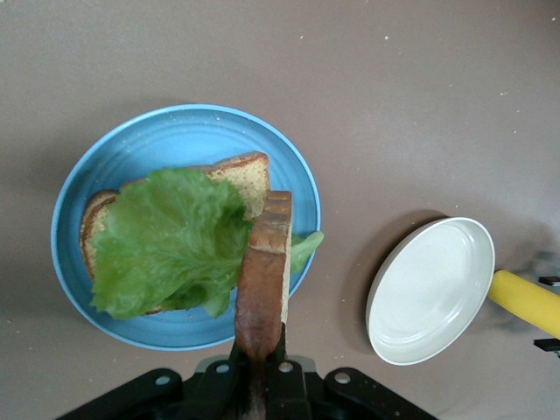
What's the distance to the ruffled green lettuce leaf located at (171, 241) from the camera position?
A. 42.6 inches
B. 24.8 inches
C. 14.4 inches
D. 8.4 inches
D
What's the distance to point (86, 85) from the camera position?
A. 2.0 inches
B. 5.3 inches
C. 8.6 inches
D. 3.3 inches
C
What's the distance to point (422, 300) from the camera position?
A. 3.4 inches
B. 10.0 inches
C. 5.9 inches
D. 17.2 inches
D
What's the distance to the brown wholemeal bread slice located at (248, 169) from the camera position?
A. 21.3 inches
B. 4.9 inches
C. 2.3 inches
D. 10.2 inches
D
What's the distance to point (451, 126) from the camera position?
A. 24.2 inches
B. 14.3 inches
B
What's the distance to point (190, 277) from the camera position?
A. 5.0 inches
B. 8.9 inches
B
